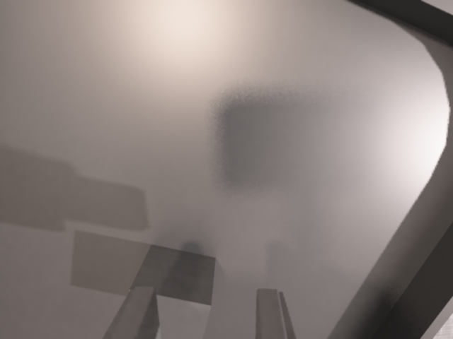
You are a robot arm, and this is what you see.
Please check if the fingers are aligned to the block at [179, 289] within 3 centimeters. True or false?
True
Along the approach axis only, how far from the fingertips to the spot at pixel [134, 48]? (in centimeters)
5.3 centimeters
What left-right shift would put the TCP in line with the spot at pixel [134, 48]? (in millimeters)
33 millimeters left
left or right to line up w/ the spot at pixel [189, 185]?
Left
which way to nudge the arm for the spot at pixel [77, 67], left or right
Left
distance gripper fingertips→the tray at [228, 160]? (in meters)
0.064 meters
